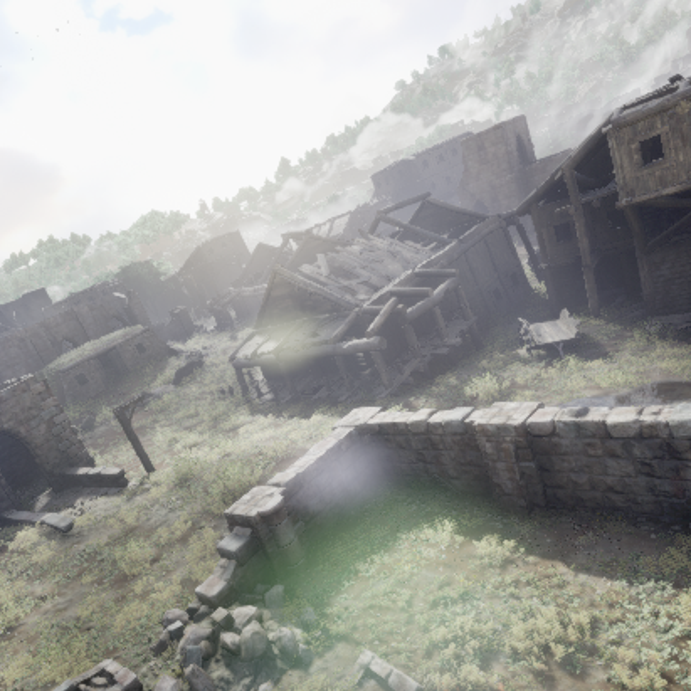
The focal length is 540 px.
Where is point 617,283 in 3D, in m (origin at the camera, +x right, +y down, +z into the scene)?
(15.60, -3.39, 32.90)

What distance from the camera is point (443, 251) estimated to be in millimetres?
31472

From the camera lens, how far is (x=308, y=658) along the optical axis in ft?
33.7

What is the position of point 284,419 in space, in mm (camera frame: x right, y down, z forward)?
(-3049, 3736, 26182)

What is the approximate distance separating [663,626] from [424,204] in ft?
106

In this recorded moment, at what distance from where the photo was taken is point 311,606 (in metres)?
11.9

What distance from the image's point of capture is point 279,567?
13341 millimetres

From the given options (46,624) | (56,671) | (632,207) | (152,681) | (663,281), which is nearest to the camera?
(152,681)

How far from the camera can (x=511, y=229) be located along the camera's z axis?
55.9 meters

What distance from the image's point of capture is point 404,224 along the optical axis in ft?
112

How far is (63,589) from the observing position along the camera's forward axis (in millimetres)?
15208

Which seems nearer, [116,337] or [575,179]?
[575,179]

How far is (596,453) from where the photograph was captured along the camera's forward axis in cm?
1232

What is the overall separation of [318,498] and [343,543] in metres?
1.47

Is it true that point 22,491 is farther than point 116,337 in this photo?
No

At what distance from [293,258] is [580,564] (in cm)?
3566

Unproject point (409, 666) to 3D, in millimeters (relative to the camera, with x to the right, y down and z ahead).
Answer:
(1179, 6004, 9603)

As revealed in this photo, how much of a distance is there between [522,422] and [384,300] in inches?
601

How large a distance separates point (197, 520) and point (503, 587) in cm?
1040

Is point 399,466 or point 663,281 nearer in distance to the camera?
point 399,466

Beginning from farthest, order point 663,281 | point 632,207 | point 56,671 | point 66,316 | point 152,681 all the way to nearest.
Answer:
point 66,316 → point 663,281 → point 632,207 → point 56,671 → point 152,681

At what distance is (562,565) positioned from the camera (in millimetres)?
11353

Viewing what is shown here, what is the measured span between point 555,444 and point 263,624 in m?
7.90
